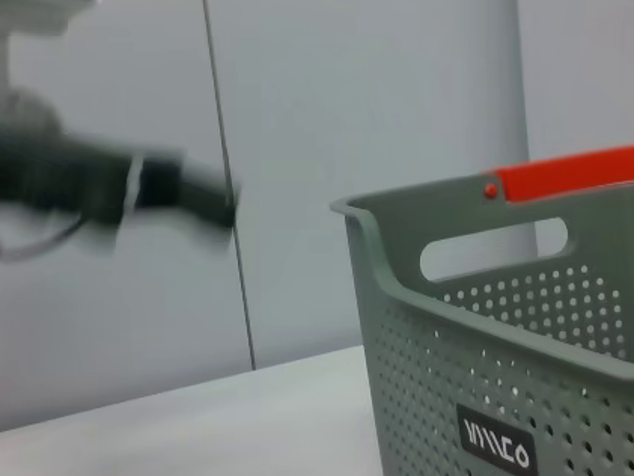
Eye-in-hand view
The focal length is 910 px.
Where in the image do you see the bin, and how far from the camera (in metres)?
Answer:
(562,416), 0.355 meters
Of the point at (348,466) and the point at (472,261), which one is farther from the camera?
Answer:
Between the point at (472,261) and the point at (348,466), the object deeper in the scene is the point at (472,261).
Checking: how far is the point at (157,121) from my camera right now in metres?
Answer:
The point at (157,121) lies at roughly 0.843 meters from the camera.
